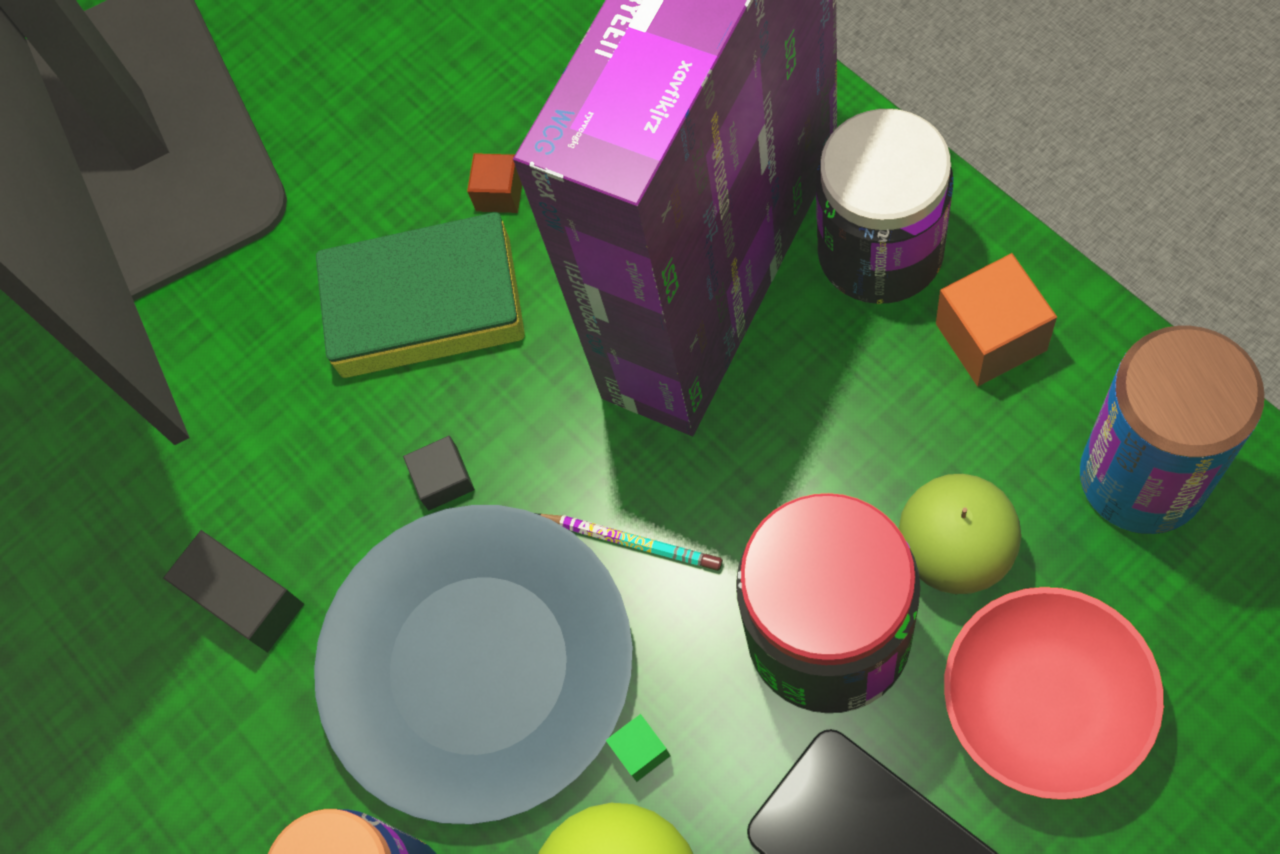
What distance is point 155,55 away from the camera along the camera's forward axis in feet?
3.219

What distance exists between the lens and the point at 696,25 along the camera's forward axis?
64.1cm

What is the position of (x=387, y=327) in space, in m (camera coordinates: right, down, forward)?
(-0.144, -0.057, 0.863)

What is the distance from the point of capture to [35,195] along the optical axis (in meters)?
0.668

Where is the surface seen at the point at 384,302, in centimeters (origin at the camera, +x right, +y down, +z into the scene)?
(-14.7, -7.2, 87.0)

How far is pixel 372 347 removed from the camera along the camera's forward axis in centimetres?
86.0

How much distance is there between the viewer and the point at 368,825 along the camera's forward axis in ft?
2.207

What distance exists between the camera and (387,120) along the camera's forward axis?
95.2cm

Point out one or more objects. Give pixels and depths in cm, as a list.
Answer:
- jar [883, 205]: 77.5 cm
- box [234, 591]: 81.2 cm

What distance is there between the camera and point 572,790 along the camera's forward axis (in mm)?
781

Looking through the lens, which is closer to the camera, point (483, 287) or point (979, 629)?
point (979, 629)

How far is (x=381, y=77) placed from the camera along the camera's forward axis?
96.5cm

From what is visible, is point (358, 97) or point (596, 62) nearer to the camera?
point (596, 62)

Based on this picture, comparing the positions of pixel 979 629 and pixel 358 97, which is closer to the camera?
pixel 979 629

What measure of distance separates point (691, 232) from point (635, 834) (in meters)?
0.279

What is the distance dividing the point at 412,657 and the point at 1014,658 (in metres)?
0.317

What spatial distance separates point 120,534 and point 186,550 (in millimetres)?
66

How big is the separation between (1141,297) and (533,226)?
0.896 metres
